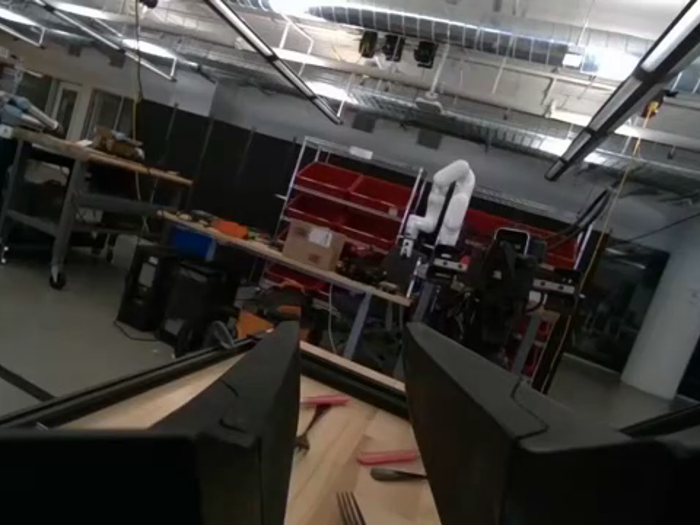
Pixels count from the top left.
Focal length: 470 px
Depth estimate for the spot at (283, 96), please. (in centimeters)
507 centimeters
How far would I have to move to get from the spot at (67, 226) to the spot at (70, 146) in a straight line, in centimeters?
58 centimeters
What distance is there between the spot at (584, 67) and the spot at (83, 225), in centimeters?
388 centimeters
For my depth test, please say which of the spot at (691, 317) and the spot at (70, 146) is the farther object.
The spot at (691, 317)
